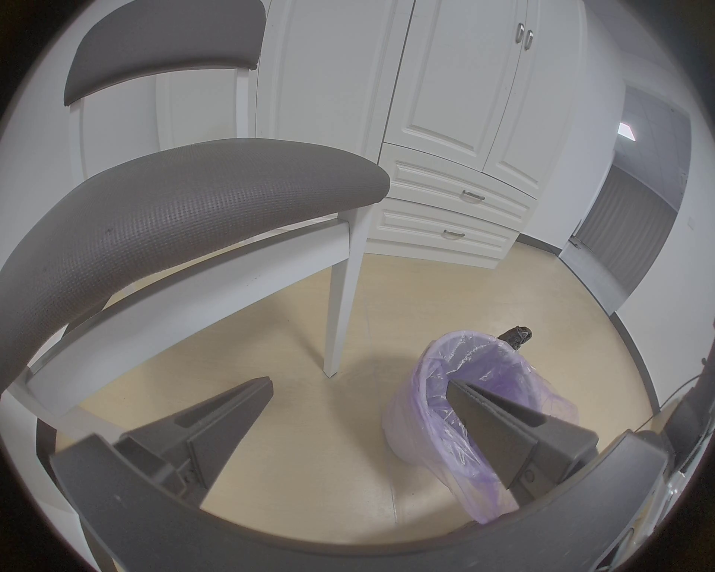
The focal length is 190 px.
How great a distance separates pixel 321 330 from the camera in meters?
0.531

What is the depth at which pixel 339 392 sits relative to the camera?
414 mm

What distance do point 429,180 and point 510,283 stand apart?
2.499 feet

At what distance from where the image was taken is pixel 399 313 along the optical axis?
24.57 inches

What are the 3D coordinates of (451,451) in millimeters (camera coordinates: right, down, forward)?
(107, 186, 162)

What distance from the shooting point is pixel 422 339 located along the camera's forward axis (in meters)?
0.562

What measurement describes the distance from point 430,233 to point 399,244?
143 millimetres

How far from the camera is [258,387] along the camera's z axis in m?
0.080

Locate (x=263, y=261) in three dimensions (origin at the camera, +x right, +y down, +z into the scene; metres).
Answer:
(-0.064, -0.018, 0.125)

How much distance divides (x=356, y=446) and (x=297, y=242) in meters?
0.416

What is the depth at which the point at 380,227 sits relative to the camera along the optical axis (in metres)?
0.751

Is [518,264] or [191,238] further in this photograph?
[518,264]

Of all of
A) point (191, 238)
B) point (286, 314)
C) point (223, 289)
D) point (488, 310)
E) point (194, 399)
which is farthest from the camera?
point (488, 310)

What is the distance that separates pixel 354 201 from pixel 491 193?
0.820 meters

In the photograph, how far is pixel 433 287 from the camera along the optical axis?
0.756m

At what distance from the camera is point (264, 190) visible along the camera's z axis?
8.1cm

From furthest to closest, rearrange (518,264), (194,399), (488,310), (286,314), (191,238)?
(518,264)
(488,310)
(286,314)
(194,399)
(191,238)

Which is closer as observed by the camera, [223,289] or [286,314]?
[223,289]

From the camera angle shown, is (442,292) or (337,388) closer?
(337,388)

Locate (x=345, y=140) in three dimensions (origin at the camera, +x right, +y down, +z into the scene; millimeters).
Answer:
(-35, -455, 512)

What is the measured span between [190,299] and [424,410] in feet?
0.808

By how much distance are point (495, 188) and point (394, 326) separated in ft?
2.255

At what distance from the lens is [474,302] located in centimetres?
72.8
